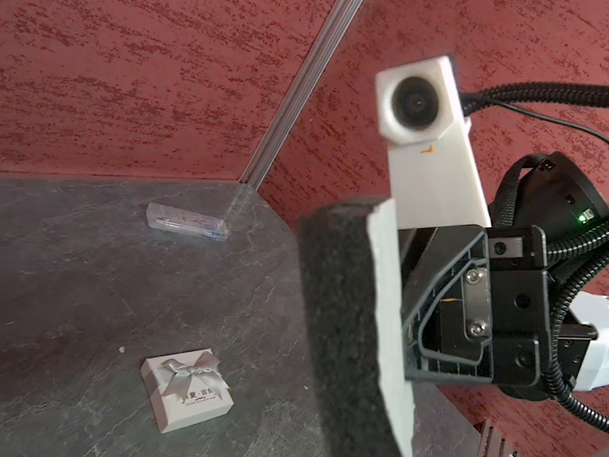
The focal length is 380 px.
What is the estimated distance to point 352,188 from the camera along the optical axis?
83.5 centimetres

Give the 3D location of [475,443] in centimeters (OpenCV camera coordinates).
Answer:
(31.3, 36.8, 64.1)

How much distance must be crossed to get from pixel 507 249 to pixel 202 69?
2.073 feet

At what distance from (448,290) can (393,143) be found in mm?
72

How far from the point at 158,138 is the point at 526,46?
26.13 inches

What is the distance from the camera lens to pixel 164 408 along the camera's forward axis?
41.3 cm

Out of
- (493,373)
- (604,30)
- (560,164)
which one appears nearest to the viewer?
(493,373)

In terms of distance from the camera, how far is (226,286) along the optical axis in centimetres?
62.8

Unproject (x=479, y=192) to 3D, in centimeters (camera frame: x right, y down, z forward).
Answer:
(8.4, -1.6, 17.1)

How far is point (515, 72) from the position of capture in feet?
2.081

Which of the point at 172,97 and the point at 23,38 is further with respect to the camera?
the point at 172,97

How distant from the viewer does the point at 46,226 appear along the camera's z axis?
544 millimetres

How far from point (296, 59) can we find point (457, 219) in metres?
0.727

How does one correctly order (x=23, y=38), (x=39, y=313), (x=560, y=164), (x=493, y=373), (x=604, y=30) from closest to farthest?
(x=493, y=373) → (x=560, y=164) → (x=39, y=313) → (x=23, y=38) → (x=604, y=30)

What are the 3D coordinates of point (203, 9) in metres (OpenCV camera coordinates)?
(-0.144, -0.307, 0.621)

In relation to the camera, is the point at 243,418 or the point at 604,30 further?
the point at 604,30

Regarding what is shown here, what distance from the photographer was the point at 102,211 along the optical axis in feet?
2.019

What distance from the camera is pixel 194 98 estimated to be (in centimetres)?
71.8

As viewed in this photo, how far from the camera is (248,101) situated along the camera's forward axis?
0.814 m

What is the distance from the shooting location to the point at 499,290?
0.174 metres

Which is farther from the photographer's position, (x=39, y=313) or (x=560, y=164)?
(x=39, y=313)

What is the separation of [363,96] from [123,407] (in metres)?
0.655

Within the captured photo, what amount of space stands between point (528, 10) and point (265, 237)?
2.056 feet
